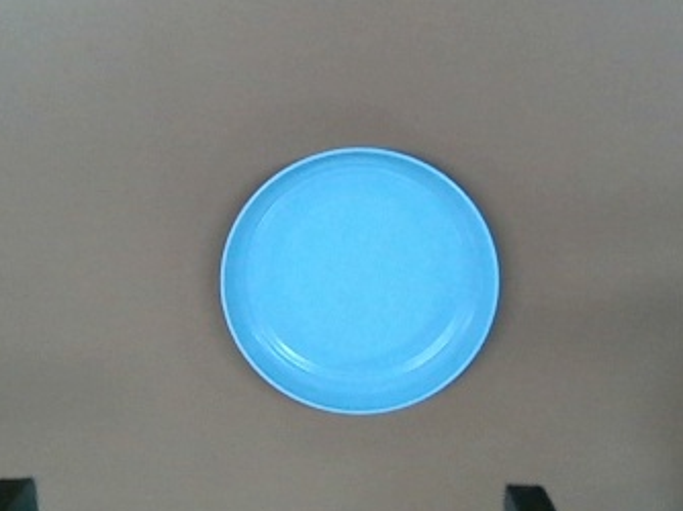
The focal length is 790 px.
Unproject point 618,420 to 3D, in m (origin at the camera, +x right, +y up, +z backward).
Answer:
(0.212, -0.125, -0.613)

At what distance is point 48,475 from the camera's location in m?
0.631

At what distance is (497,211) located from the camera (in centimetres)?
57.3

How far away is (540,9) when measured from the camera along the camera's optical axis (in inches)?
21.08

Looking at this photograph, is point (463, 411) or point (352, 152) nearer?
point (352, 152)

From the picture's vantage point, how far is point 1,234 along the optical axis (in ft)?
1.903

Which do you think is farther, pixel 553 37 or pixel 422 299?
pixel 422 299

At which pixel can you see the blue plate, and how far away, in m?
[360, 281], 0.579 m

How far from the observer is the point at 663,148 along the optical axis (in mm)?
559

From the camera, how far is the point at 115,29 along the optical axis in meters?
0.542

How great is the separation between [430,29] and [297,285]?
0.204 m

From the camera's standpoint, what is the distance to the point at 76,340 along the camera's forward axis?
0.601 m

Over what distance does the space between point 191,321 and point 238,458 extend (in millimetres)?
117

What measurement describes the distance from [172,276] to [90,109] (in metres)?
0.135

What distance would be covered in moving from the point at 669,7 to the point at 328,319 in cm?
32.4

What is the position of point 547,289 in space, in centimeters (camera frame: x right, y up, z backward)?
(15.1, -2.4, -58.7)

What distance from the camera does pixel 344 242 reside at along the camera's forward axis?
572 mm

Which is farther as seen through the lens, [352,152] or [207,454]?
[207,454]
